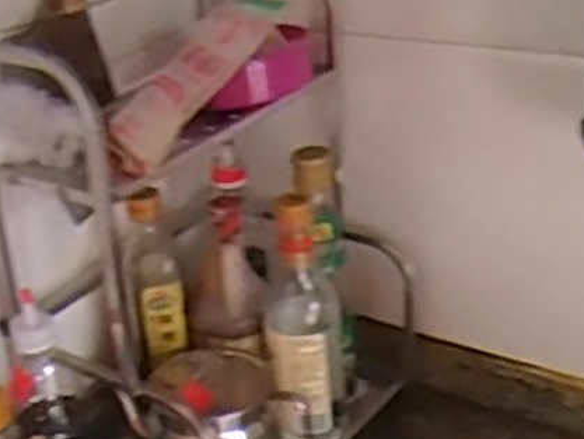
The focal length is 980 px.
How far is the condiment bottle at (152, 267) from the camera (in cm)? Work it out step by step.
Edges: (137, 190), (167, 356)
Actual span ≈ 15.2 cm
Span in pixels = √((167 − 137)² + (356 − 190)²) = 169 px
Depth = focal length × actual span ÷ span in pixels = 980 × 15.2 ÷ 169 = 88.1 cm
